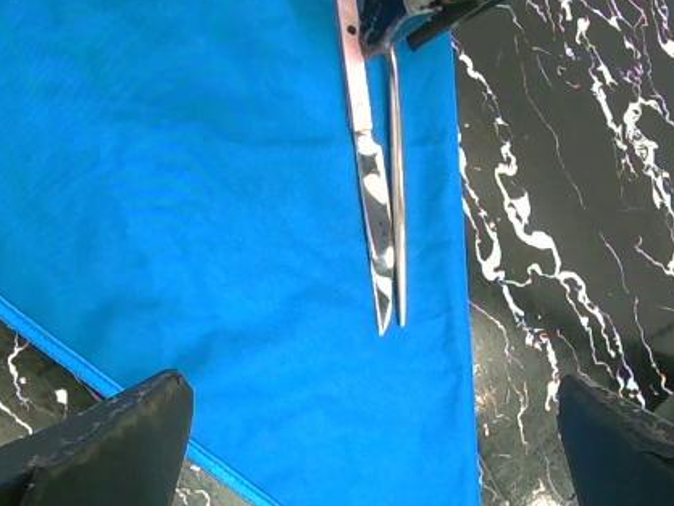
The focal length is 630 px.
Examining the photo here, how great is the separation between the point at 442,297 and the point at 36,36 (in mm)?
256

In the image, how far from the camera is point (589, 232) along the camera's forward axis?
454 millimetres

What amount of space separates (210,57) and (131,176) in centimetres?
7.8

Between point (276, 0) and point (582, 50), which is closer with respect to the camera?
point (276, 0)

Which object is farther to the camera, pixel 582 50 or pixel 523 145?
pixel 582 50

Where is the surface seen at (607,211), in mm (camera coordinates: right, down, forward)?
(204, -31, 463)

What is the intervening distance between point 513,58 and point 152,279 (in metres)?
0.284

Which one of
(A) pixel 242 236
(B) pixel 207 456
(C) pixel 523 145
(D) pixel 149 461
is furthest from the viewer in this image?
(C) pixel 523 145

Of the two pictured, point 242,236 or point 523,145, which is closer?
point 242,236

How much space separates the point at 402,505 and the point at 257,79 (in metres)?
0.261

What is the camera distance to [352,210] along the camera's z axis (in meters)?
0.375

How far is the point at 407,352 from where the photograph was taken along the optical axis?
0.380 metres

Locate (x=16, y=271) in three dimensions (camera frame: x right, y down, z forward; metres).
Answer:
(-0.148, 0.009, 0.303)

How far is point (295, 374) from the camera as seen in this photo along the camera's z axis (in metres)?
0.351

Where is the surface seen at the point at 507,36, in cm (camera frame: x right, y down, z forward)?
(11.8, -14.9, 43.8)

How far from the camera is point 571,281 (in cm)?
44.4

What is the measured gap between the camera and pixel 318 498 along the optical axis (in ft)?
1.141

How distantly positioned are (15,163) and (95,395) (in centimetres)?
11.6

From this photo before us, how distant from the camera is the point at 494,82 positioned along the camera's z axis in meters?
0.429

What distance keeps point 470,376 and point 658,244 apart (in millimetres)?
213

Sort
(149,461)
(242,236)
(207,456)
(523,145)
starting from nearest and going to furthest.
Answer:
(149,461) → (207,456) → (242,236) → (523,145)

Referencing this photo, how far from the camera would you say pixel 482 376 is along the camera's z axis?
40.5 cm

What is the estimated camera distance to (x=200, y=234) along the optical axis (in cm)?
33.9
